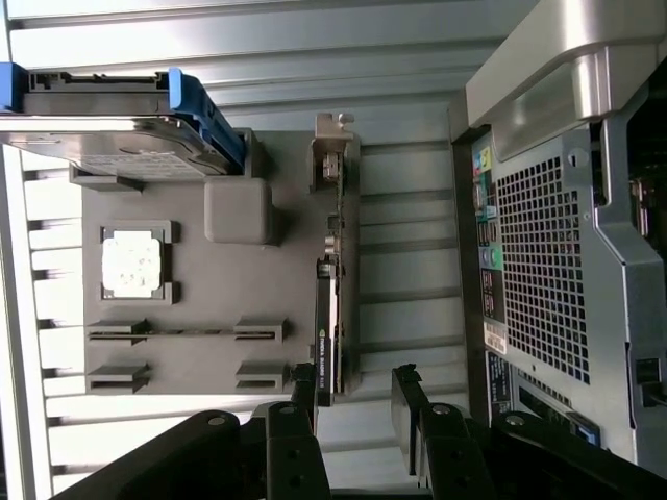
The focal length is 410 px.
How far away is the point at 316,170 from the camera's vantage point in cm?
28.7

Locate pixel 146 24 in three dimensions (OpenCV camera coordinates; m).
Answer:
(-0.150, -0.186, 0.327)

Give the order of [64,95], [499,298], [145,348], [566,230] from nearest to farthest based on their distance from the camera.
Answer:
[64,95], [566,230], [499,298], [145,348]

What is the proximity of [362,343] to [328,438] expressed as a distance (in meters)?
0.082

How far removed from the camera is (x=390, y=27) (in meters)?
0.328

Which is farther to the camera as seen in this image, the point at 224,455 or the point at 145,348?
the point at 145,348

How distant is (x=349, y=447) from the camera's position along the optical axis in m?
0.332

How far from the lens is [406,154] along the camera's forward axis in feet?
1.082

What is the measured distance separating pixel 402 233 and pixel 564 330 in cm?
14.8

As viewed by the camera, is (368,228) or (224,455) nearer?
(224,455)

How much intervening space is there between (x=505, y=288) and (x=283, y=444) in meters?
0.229

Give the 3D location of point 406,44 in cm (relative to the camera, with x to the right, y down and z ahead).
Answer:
(6.0, -17.0, 32.8)

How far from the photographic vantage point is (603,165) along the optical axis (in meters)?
0.180

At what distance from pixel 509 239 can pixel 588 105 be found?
11.0cm

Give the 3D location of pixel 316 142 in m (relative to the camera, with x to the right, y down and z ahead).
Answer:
(-0.008, -0.058, 0.212)

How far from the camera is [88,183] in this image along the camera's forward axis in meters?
0.287

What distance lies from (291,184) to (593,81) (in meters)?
0.211

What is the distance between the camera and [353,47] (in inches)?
12.91

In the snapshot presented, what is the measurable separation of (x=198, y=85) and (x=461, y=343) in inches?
10.51

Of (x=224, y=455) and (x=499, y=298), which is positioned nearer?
(x=224, y=455)

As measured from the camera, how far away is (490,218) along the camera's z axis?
29.0cm

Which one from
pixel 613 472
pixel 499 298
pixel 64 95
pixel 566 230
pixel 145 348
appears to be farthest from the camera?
pixel 145 348

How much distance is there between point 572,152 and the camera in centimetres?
17.7
